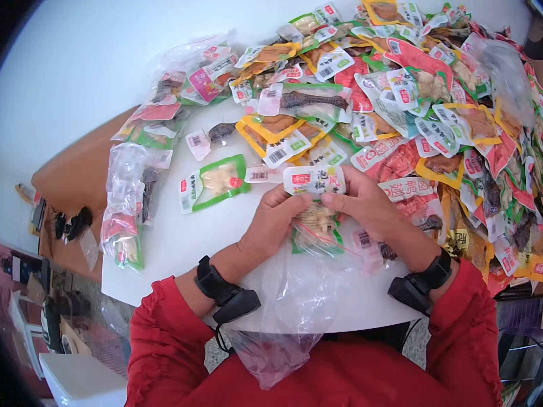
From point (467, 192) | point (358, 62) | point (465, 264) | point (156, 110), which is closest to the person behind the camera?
point (465, 264)

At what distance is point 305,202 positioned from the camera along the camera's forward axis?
0.252m

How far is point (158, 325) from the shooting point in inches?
8.54

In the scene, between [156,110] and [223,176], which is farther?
[156,110]

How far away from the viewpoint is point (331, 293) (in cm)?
22.3

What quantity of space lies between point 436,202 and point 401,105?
165 mm

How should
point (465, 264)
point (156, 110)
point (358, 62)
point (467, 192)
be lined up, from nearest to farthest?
point (465, 264) → point (467, 192) → point (358, 62) → point (156, 110)

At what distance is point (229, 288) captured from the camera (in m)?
0.259

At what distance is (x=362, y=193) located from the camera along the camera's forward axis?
0.242 metres

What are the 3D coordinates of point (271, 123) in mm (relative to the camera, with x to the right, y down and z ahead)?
(-2, -134, 335)

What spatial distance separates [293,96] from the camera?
329 mm

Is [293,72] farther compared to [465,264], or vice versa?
[293,72]

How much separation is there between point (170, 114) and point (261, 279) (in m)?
0.401

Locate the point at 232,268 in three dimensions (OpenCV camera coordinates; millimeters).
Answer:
(-51, 82, 255)

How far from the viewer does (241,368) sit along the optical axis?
8.67 inches

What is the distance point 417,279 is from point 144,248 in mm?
462

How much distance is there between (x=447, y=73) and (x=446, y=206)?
24.6 centimetres

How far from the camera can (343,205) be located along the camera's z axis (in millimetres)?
239

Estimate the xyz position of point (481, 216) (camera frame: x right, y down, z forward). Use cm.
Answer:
(35.6, 2.3, 21.7)

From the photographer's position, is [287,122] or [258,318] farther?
[287,122]

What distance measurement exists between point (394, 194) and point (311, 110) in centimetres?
20.4

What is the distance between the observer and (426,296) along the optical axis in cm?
21.1

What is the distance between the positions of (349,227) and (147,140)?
17.20 inches
